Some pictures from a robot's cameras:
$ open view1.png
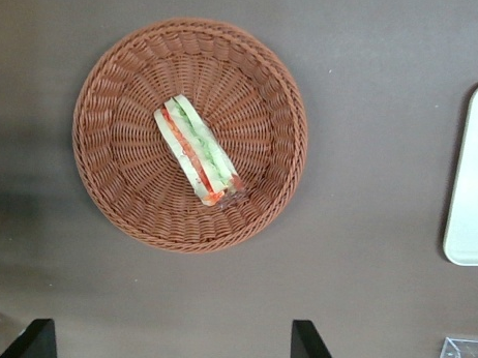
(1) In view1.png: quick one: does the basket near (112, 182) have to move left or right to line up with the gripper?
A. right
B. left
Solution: A. right
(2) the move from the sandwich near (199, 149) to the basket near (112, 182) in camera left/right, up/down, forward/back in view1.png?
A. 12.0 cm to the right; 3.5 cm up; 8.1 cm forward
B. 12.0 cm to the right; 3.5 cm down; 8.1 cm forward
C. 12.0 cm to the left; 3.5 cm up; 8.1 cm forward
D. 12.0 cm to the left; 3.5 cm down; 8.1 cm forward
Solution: D. 12.0 cm to the left; 3.5 cm down; 8.1 cm forward
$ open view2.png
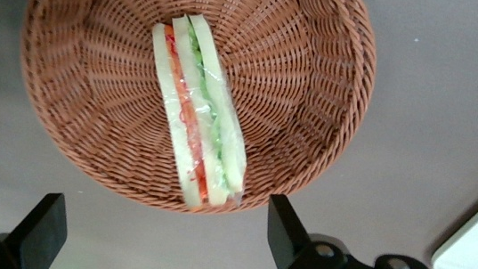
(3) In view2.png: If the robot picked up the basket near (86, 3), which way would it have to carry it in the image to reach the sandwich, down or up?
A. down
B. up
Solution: A. down
